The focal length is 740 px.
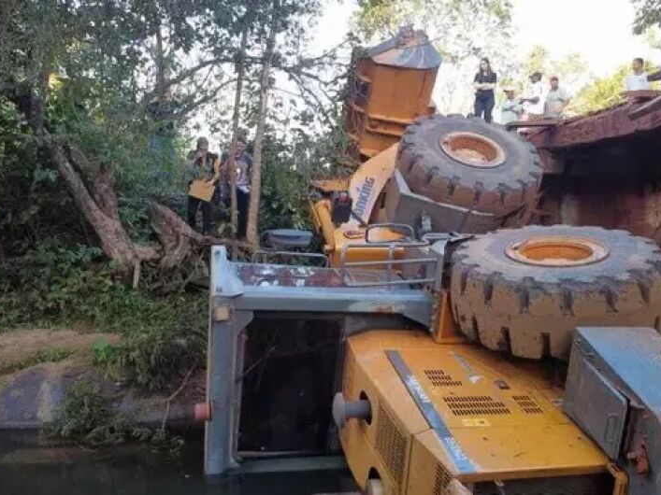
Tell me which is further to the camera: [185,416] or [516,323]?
[185,416]

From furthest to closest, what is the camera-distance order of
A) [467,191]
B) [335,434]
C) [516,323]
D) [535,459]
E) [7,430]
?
[7,430] → [467,191] → [335,434] → [516,323] → [535,459]

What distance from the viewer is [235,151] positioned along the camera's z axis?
26.8ft

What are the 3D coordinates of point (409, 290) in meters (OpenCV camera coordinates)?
(0.49, 0.27, 4.51)

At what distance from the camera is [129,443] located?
6.79 metres

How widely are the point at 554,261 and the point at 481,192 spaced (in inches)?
69.3

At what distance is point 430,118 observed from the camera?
627 centimetres

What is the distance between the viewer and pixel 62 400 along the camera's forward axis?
7.11 metres

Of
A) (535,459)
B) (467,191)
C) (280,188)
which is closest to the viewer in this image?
(535,459)

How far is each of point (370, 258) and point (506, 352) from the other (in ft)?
5.34

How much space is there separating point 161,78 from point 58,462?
12.3 ft

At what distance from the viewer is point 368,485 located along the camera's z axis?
3.62 meters

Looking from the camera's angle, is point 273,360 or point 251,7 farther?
point 251,7

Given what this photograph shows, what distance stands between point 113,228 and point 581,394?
683cm

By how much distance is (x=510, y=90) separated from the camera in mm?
12297

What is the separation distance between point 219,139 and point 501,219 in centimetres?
388

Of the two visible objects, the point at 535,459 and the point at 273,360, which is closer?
the point at 535,459

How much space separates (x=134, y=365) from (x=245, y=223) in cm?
238

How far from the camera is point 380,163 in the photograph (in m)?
6.62

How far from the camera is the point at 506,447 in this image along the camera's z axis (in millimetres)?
2995

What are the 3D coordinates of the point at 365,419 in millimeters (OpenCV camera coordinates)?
(179, 892, 3801)

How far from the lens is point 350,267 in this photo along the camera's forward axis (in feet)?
16.4

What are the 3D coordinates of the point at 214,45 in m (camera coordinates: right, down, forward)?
(-1.19, -2.07, 7.54)
